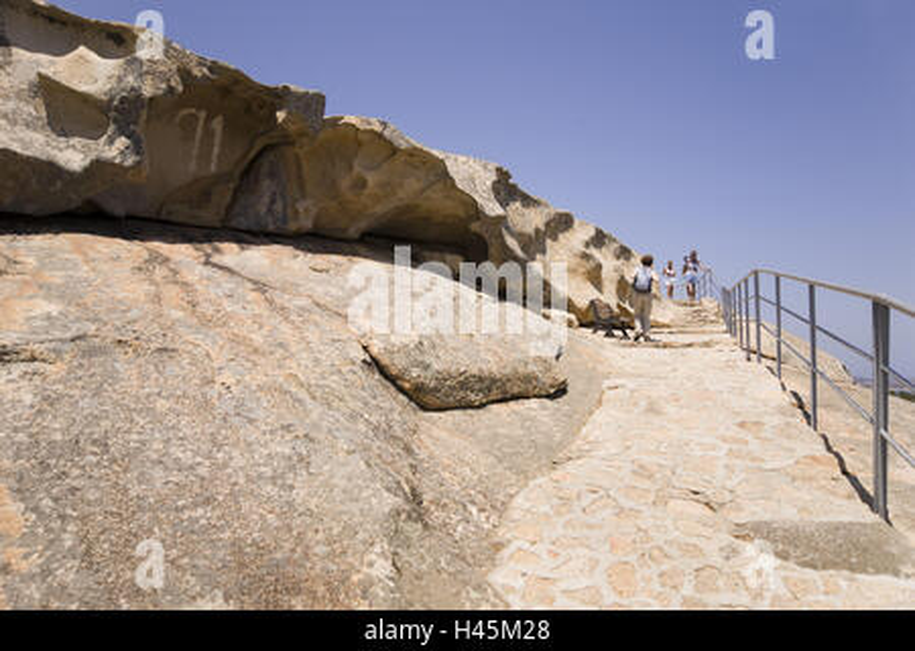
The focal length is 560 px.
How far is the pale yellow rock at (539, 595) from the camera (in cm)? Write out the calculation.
Opposite edges: (523, 598), (555, 598)
Actual span ≈ 16.8 cm
Span in pixels = 555 - 523 = 32 px
Distance from the camera = focal length * actual span / span in pixels = 560 * 16.8 / 32 = 294.0 cm
